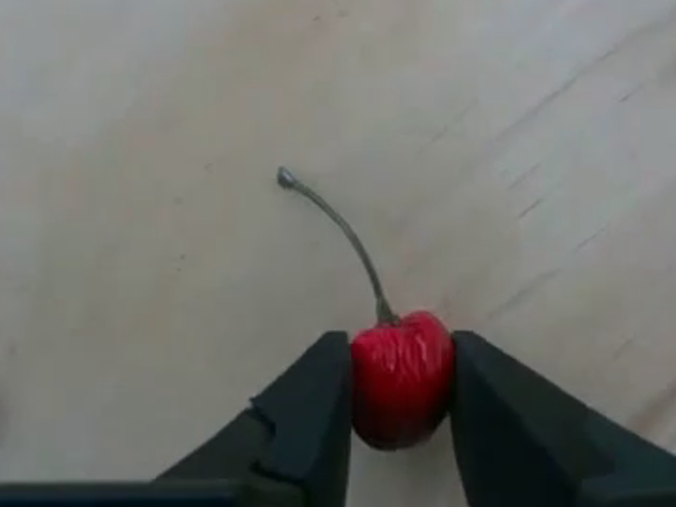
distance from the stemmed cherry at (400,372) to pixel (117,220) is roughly 2.2 in
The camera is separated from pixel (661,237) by 4.5 in.
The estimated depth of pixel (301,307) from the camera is 4.4 in.
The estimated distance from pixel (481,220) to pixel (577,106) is 1.1 in.
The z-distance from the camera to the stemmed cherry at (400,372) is 3.8 in.
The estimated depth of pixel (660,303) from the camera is 4.5 in.
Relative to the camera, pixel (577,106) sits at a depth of 4.4 in.
